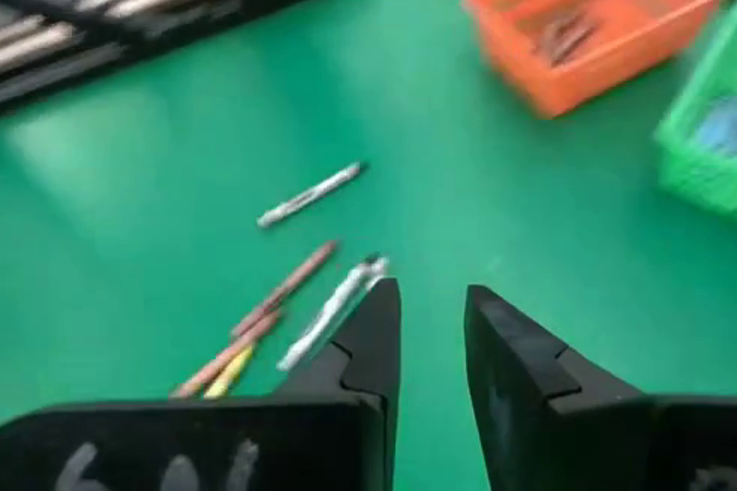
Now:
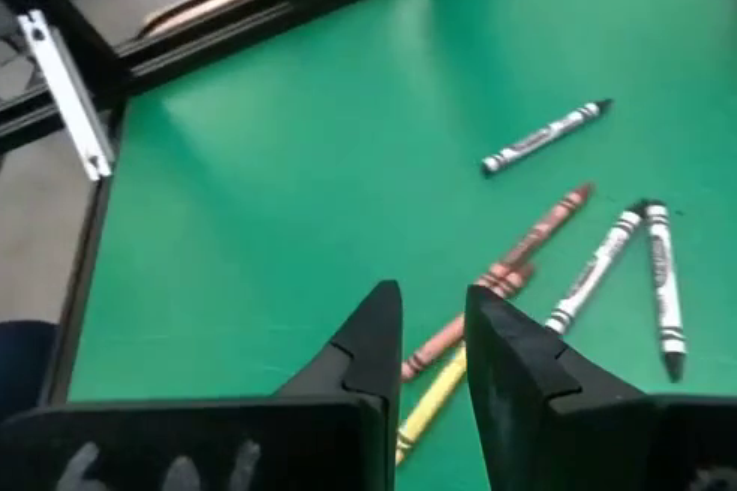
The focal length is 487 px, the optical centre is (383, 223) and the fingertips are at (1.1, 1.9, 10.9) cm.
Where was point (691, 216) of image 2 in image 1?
[405, 270]
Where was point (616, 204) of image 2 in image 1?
[355, 257]
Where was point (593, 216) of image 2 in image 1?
[337, 267]
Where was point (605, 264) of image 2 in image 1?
[334, 310]
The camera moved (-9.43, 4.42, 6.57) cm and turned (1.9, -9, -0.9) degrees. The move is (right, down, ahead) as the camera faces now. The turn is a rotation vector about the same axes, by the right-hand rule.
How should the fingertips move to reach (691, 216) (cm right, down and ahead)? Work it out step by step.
In image 1: (405, 270)
Lens distortion: small
Without the rotation = (405, 270) rotated by (-1.9, 9, 0.9) degrees = (482, 288)
Shift in x = 482 − 691 = -209 px
Pixels from centre = 482 − 383 = 99 px
Depth = (focal length × move right − pixels from centre × move ahead) / shift = (487 × (-9.43) − 99 × 6.57) / (-209) = (-4592.41 − 650.43) / (-209) = -5242.84 / (-209) = 25.1 cm
Right of the camera = (x − centre x) × depth / focal length = (691 − 383) × 25.1 / 487 = 15.9 cm
Down from the camera = (y − centre y) × depth / focal length = (216 − 223) × 25.1 / 487 = -0.4 cm
From the fingertips = (right, down, depth) − fingertips = (15.9, -0.4, 25.1) − (1.1, 1.9, 10.9) = (14.8, -2.3, 14.2) cm
Between the fingers? no
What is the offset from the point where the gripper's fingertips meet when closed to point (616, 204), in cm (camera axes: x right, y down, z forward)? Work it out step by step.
In image 1: (355, 257)
Lens distortion: small
Without the rotation = (355, 257) rotated by (-1.9, 9, 0.9) degrees = (431, 274)
Shift in x = 431 − 616 = -185 px
Pixels from centre = 431 − 383 = 48 px
Depth = (focal length × move right − pixels from centre × move ahead) / shift = (487 × (-9.43) − 48 × 6.57) / (-185) = (-4592.41 − 315.36) / (-185) = -4907.77 / (-185) = 26.5 cm
Right of the camera = (x − centre x) × depth / focal length = (616 − 383) × 26.5 / 487 = 12.7 cm
Down from the camera = (y − centre y) × depth / focal length = (204 − 223) × 26.5 / 487 = -1.0 cm
From the fingertips = (right, down, depth) − fingertips = (12.7, -1.0, 26.5) − (1.1, 1.9, 10.9) = (11.6, -2.9, 15.6) cm
Between the fingers? no
